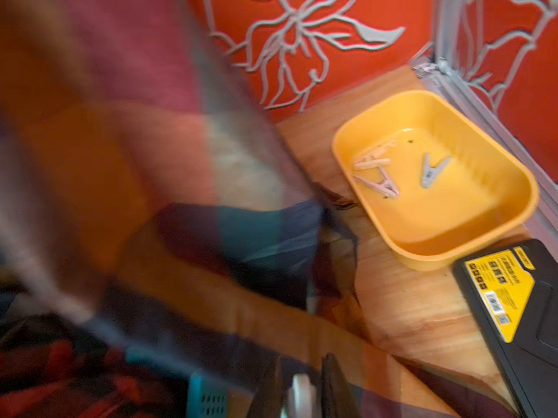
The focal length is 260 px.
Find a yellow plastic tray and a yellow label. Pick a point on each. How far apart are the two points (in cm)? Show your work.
Yellow plastic tray: pixel (442, 221), depth ≈ 33.6 cm
Yellow label: pixel (503, 283), depth ≈ 26.4 cm
Gap across the image ≈ 6.5 cm
Depth gap = 33.6 - 26.4 = 7.2 cm
Total distance = sqrt(gap across the image^2 + depth gap^2) = sqrt(6.5^2 + 7.2^2) = 9.7 cm
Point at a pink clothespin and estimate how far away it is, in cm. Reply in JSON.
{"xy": [386, 186], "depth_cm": 38.3}
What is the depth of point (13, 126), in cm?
6.9
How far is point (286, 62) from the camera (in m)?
0.513
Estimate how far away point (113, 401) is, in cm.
22.0
